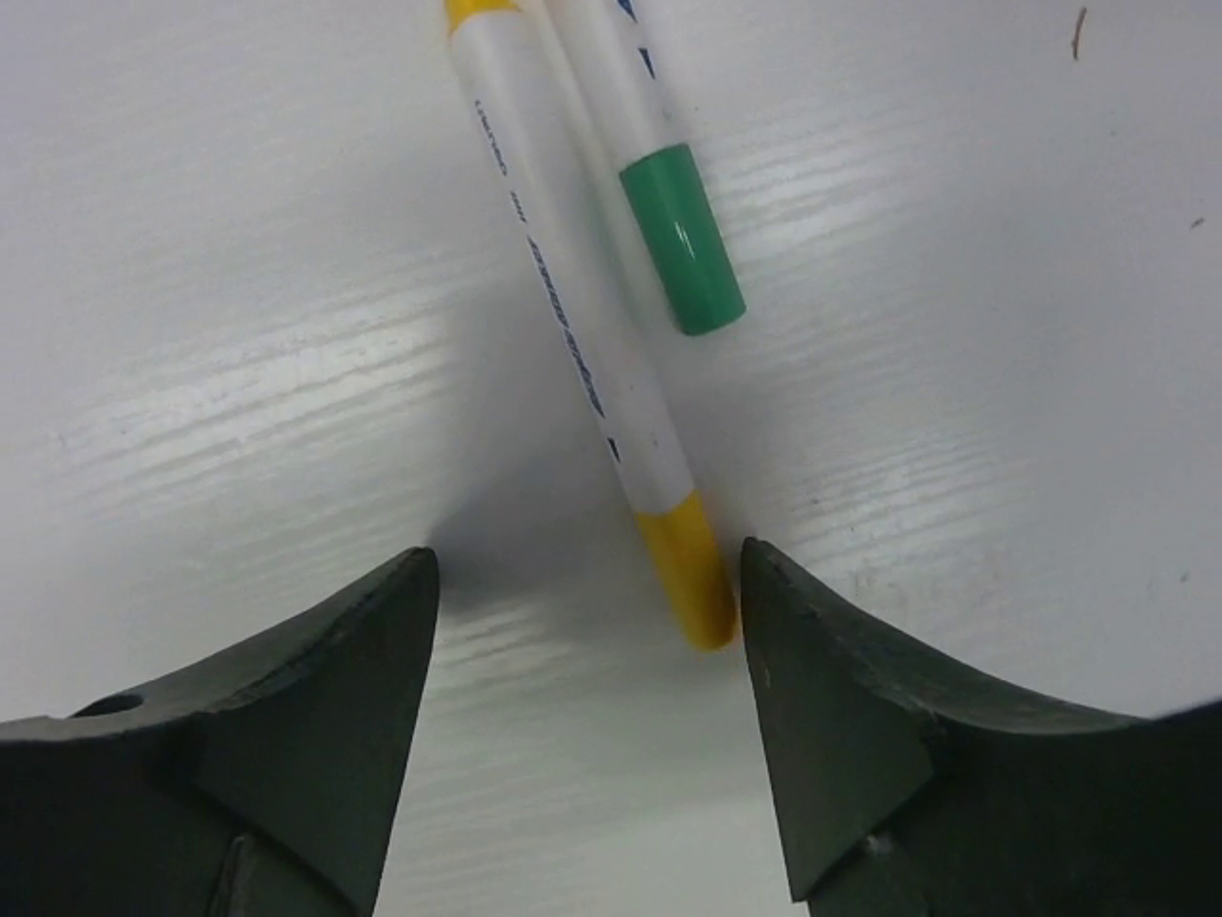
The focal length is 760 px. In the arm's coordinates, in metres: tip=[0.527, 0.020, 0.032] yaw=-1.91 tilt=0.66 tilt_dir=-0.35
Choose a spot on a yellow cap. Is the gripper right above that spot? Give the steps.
Yellow cap: pixel (680, 539)
Going straight down, the gripper lands at: (588, 561)
Offset right in the image ≈ 0.018 m
Offset up in the image ≈ 0.006 m
Image right, in the arm's axes = (cos(yaw), sin(yaw)) = (cos(-1.91), sin(-1.91)) = (-0.333, -0.943)
Image up, in the arm's axes = (-sin(yaw), cos(yaw)) = (0.943, -0.333)
Move = offset right × image right + offset up × image up = 0.018 × (-0.333, -0.943) + 0.006 × (0.943, -0.333) = (0.000, -0.019) m
Goal = tip + move = (0.527, 0.020) + (0.000, -0.019) = (0.527, 0.001) m
Length of the move = √(0.000² + (-0.019)²) = 0.019 m
Lined up (within 0.02 m)? 0.019 < 0.02, so yes
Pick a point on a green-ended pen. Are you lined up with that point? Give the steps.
Green-ended pen: pixel (600, 33)
Going straight down, the gripper lands at: (588, 561)
Offset right in the image ≈ 0.005 m
Offset up in the image ≈ 0.092 m
Image right, in the arm's axes = (cos(yaw), sin(yaw)) = (cos(-1.91), sin(-1.91)) = (-0.333, -0.943)
Image up, in the arm's axes = (-sin(yaw), cos(yaw)) = (0.943, -0.333)
Move = offset right × image right + offset up × image up = 0.005 × (-0.333, -0.943) + 0.092 × (0.943, -0.333) = (0.085, -0.035) m
Goal = tip + move = (0.527, 0.020) + (0.085, -0.035) = (0.612, -0.015) m
Length of the move = √(0.085² + (-0.035)²) = 0.092 m
Lined up (within 0.02 m)? 0.092 ≥ 0.02, so no
